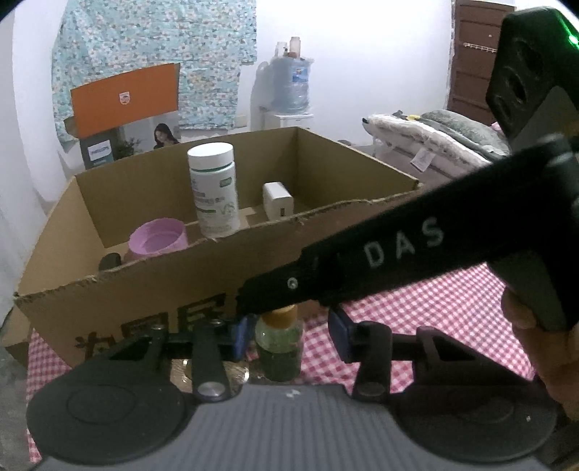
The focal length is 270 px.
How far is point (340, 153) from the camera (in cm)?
29.6
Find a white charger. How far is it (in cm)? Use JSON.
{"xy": [278, 201], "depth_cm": 31.6}
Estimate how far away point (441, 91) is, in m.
2.28
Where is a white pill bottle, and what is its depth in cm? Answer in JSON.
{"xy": [212, 166], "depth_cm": 26.4}
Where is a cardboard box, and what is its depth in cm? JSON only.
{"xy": [81, 309], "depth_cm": 11.8}
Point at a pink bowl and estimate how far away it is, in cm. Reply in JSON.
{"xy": [165, 234], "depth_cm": 31.1}
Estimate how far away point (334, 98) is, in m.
1.86
